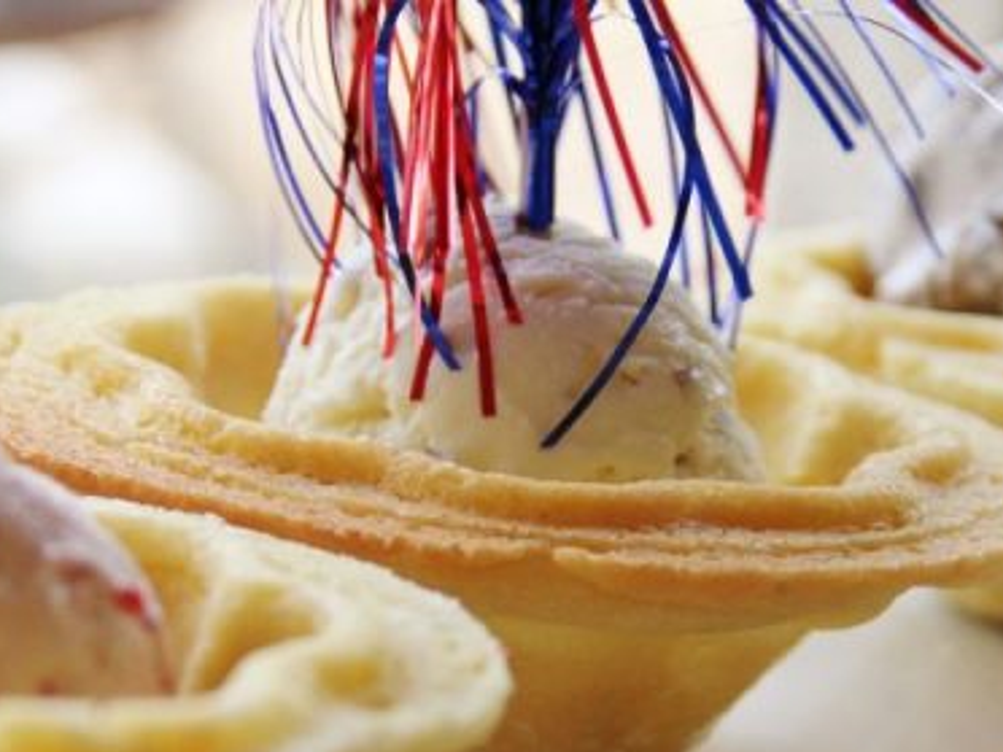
The vanilla ice cream scoop at column 529, row 373 appears at a camera distance of 15.0 inches.
In camera coordinates, the spot at column 346, row 327 has a depth of 15.6 inches.
In terms of distance to the camera, between the spot at column 931, row 284 and the spot at column 586, row 559 the larger belongs to the spot at column 931, row 284.
